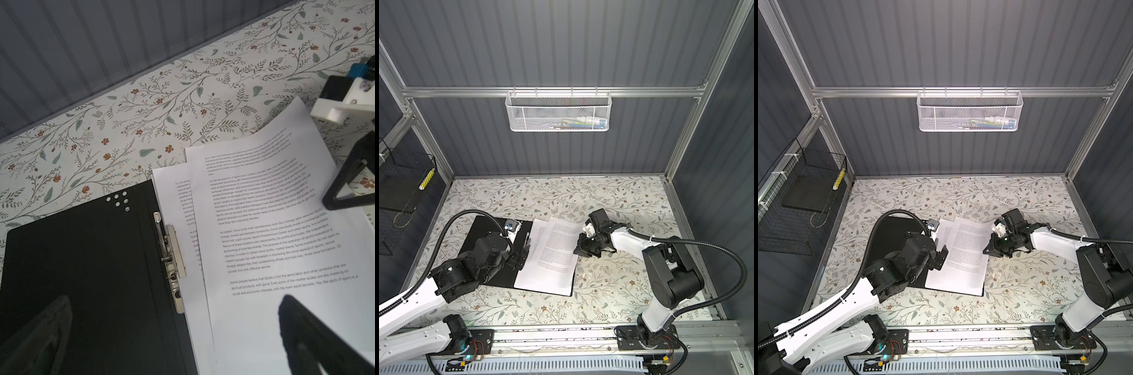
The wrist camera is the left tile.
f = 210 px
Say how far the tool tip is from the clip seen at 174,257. 8.1 inches
